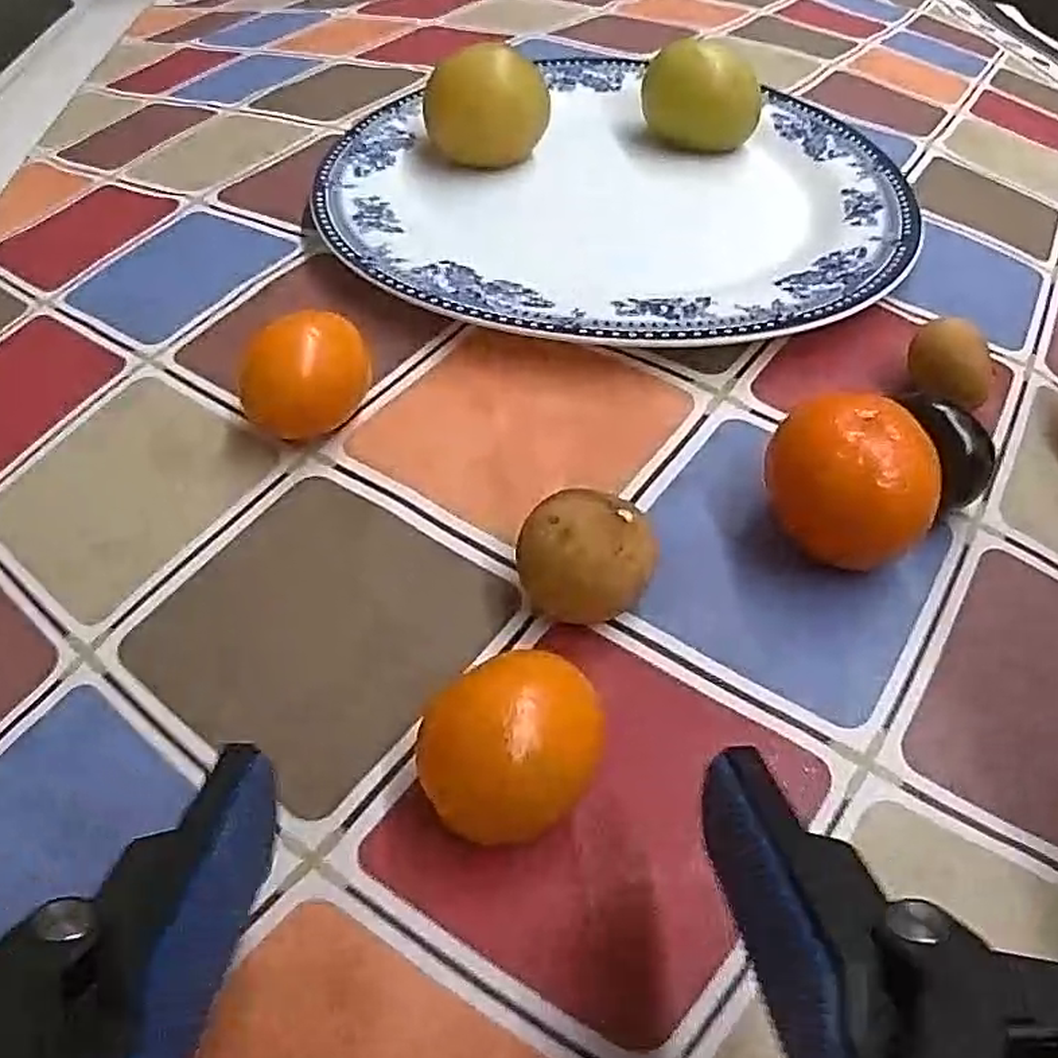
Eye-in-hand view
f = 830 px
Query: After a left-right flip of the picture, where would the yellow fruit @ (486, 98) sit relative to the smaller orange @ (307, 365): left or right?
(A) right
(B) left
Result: (B)
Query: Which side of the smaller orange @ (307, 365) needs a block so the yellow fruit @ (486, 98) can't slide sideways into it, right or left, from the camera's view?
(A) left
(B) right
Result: (B)
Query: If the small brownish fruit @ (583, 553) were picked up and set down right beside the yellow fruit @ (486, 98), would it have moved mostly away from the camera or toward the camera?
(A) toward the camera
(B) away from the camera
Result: (B)
